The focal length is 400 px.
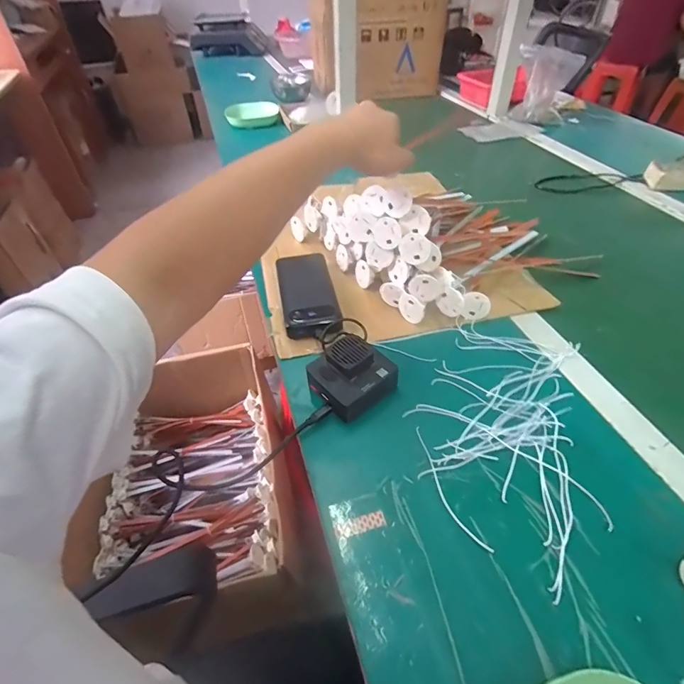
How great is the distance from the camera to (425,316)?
517 mm

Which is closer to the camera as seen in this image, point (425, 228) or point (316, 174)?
point (316, 174)

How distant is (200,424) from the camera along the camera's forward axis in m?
1.178

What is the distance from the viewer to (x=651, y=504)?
1.133ft

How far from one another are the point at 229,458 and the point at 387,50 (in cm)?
131.8

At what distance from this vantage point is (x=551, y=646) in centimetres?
28.1

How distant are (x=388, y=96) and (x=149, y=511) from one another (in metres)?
1.444

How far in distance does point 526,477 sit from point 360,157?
1.120 feet

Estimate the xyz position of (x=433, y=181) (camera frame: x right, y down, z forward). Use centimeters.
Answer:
(18.6, -32.6, 82.0)

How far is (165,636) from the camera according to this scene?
578 mm

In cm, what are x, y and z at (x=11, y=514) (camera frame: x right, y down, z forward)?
(-15.5, 8.1, 18.9)

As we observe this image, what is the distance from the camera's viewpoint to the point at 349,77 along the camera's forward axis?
3.183 ft

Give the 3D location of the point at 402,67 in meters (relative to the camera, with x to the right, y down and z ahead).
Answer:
(0.197, -0.889, 1.304)

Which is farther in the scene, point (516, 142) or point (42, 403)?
point (516, 142)

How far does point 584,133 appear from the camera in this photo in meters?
1.126

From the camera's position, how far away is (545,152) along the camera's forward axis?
0.977 m

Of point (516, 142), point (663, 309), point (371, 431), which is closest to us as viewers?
point (371, 431)

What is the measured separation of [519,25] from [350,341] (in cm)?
110.3

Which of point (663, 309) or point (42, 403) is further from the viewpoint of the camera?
point (663, 309)

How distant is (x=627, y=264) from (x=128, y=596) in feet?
2.668

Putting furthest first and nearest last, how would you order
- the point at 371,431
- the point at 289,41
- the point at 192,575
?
1. the point at 289,41
2. the point at 192,575
3. the point at 371,431

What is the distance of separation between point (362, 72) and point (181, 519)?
1.423 metres

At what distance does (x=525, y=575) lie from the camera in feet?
1.023
